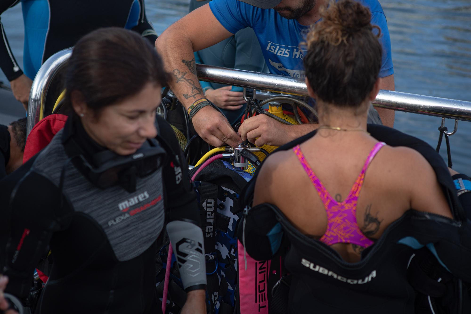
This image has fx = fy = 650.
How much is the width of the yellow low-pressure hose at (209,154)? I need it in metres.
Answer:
0.01 m
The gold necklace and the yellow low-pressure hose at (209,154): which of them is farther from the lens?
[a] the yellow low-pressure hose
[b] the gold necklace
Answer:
[a] the yellow low-pressure hose
